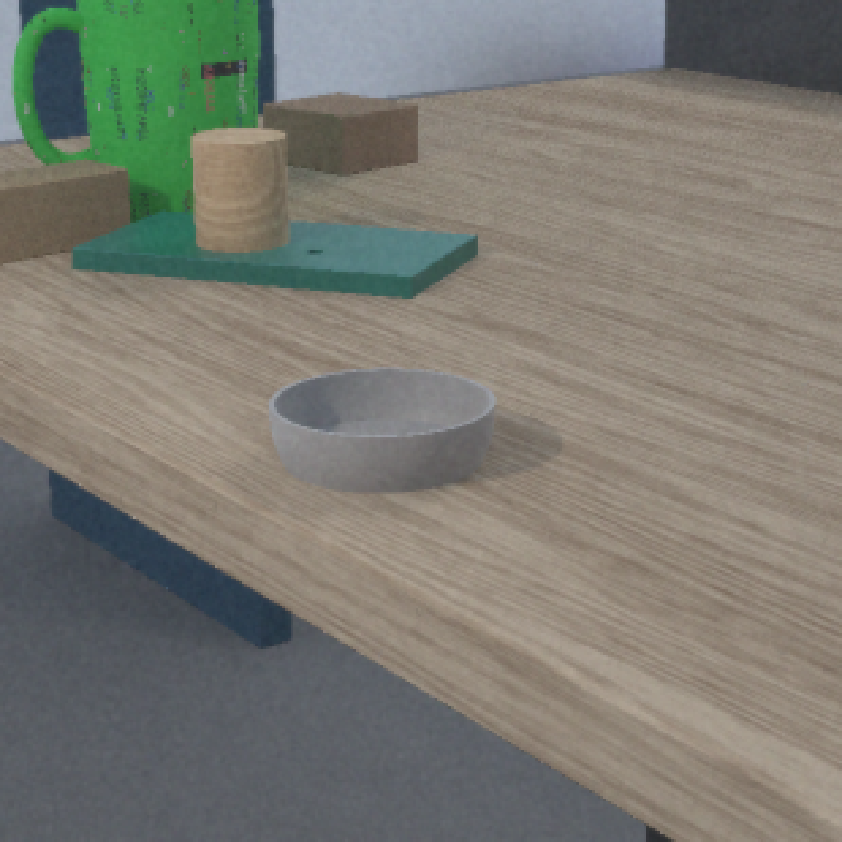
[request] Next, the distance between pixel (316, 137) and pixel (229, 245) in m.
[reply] 0.241 metres.
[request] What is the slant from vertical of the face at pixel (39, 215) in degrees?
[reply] 0 degrees.
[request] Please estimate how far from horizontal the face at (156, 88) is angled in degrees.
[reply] 88 degrees.
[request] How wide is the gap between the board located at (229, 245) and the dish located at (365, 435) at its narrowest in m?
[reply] 0.168 metres.
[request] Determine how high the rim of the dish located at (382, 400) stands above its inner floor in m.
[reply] 0.017 metres.
